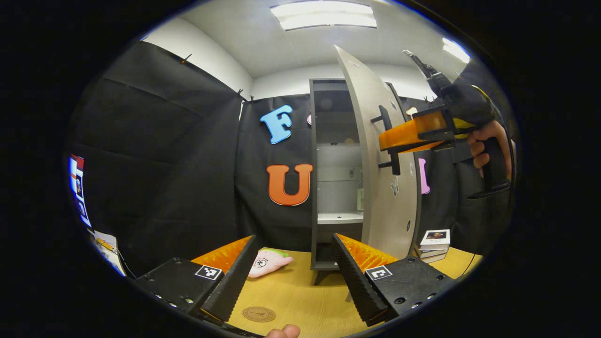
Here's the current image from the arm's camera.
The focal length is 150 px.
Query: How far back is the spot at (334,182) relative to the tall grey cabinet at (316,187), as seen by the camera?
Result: 10.7 inches
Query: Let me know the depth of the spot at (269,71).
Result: 65.2 inches
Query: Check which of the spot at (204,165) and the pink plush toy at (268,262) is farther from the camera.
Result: The spot at (204,165)
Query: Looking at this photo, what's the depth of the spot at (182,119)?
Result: 23.4 inches
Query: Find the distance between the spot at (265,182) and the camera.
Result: 37.2 inches
